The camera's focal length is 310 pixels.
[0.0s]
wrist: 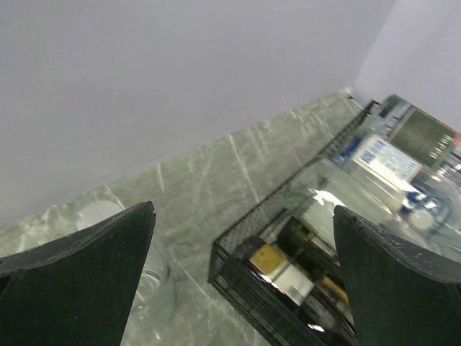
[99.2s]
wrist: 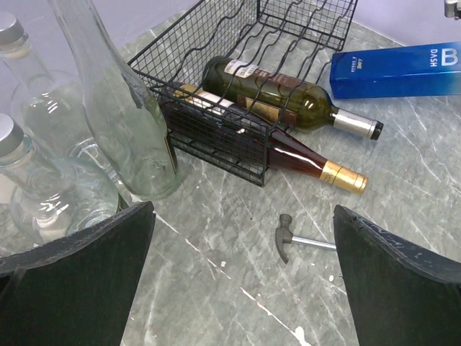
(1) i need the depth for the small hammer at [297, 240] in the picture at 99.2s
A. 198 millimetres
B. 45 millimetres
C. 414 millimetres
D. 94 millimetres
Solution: C
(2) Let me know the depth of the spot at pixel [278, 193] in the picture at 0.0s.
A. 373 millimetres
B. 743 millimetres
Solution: A
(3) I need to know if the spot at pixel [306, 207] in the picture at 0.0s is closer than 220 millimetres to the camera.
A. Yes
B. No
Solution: B
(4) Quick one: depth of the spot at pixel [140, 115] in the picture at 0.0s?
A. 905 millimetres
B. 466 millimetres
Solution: B
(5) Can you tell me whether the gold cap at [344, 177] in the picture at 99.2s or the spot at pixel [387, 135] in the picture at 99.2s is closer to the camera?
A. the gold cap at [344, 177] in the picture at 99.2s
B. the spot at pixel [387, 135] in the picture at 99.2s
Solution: A
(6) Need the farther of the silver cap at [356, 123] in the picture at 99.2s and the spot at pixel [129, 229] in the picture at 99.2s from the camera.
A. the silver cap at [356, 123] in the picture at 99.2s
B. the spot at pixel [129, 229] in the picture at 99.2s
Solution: A
